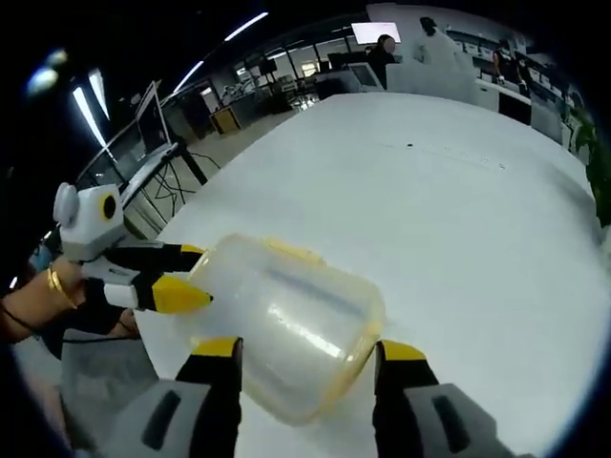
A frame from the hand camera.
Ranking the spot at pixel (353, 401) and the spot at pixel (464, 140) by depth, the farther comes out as the spot at pixel (464, 140).
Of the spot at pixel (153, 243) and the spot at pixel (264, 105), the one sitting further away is the spot at pixel (264, 105).
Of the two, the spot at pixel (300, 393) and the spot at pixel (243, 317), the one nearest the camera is the spot at pixel (300, 393).
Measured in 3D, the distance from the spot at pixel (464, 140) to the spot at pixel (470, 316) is 407 mm.
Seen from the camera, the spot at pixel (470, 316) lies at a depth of 137 mm.
